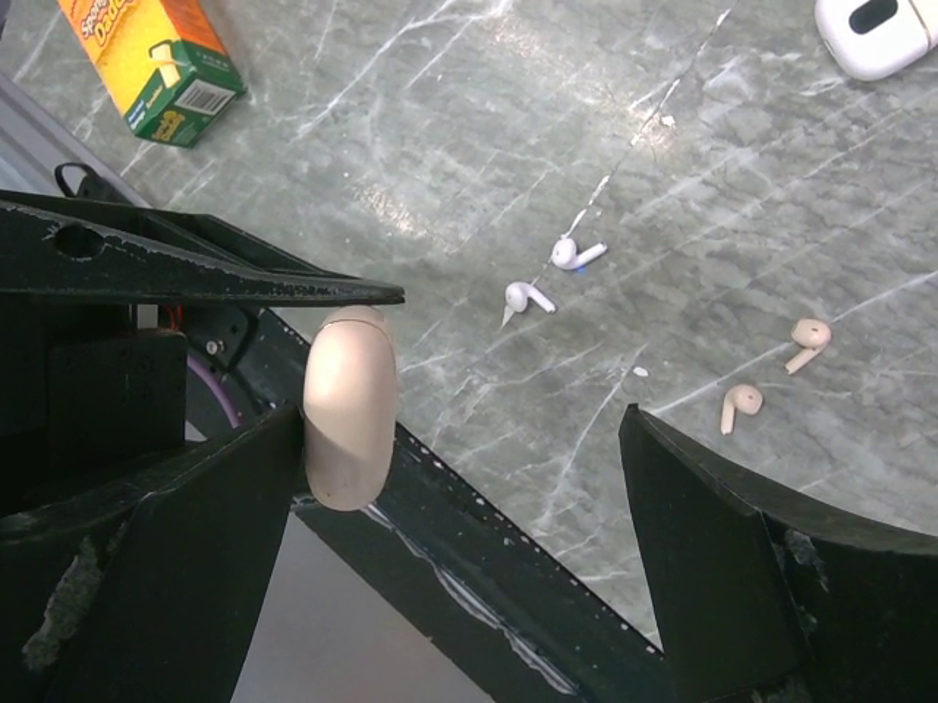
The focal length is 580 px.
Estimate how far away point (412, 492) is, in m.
0.408
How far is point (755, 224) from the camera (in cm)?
31.0
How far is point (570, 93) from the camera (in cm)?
33.4
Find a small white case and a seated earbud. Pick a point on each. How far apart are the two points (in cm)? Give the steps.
Small white case: at (874, 37), depth ≈ 26.2 cm
Seated earbud: at (564, 257), depth ≈ 33.7 cm
Offset in the image plane ≈ 15.9 cm
Depth offset = 33.7 − 26.2 = 7.5 cm
Straight-line distance = √(offset in the image plane² + depth offset²) = √(15.9² + 7.5²) = 17.6 cm
